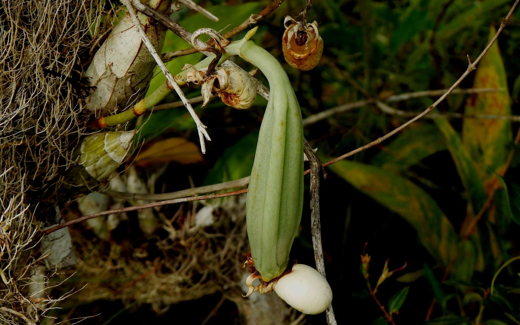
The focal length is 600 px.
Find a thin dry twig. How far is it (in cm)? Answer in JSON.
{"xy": [142, 207], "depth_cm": 22.2}
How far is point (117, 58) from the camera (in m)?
0.215
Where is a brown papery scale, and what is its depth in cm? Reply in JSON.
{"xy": [301, 44], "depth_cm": 19.9}
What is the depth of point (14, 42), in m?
0.210
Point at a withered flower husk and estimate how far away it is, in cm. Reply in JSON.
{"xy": [225, 85], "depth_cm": 19.3}
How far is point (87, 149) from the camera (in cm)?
22.3
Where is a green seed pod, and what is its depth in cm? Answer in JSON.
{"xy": [275, 170], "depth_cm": 18.8}
